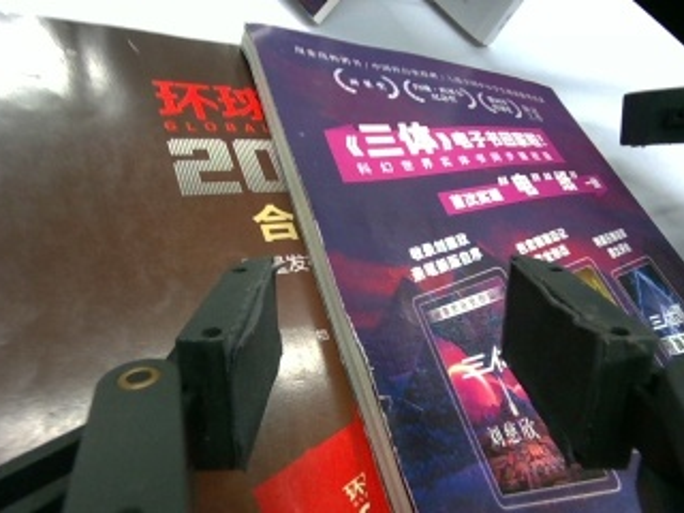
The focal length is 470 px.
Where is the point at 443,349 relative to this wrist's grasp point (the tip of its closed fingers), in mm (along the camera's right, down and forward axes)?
(16, 19, 16)

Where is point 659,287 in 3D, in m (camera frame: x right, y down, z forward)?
(0.135, 0.013, 0.191)

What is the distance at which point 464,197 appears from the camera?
17.2 centimetres

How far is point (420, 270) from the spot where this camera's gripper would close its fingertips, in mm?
32

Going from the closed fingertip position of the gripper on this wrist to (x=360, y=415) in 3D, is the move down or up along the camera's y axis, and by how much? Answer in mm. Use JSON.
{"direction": "down", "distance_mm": 32}

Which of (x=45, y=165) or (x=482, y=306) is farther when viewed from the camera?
(x=482, y=306)

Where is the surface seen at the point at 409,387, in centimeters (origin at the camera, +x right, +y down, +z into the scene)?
(1.7, 3.4, 11.8)

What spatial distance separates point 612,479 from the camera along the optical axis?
0.12 meters

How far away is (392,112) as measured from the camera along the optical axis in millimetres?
186

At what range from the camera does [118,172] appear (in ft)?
0.43

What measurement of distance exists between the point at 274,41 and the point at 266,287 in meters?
0.13

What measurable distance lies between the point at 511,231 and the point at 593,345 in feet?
0.35

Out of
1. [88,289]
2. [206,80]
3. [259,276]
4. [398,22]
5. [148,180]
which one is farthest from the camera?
[398,22]

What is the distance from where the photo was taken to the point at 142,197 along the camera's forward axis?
0.13 meters

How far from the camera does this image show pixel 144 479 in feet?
0.16

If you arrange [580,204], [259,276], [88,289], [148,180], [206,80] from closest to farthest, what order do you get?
[259,276] < [88,289] < [148,180] < [206,80] < [580,204]

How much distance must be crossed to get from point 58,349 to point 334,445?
0.07 meters

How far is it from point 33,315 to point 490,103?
20.3cm

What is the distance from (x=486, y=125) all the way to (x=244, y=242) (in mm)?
133

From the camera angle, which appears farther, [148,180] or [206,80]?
[206,80]

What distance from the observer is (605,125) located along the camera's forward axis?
28.3 centimetres

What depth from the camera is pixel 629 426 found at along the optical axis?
0.07 metres

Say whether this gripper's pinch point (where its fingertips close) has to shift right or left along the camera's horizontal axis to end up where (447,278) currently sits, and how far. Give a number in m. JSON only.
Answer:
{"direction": "right", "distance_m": 0.021}

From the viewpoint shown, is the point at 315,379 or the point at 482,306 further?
the point at 482,306

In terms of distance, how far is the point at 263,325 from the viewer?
8.3 centimetres

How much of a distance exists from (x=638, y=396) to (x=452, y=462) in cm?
5.5

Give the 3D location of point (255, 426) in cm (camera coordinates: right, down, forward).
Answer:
(-1.5, 2.9, 7.9)
